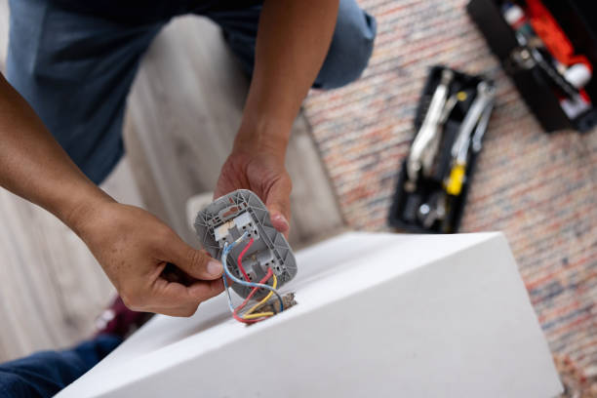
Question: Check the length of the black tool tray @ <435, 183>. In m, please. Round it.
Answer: 0.33m

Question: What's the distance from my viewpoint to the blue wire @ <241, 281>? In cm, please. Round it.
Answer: 44cm

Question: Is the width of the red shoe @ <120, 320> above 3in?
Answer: Yep

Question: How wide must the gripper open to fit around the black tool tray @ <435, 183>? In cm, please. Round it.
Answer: 14cm

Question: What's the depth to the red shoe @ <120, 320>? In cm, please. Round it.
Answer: 89cm

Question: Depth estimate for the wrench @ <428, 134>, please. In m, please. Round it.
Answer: 0.92m

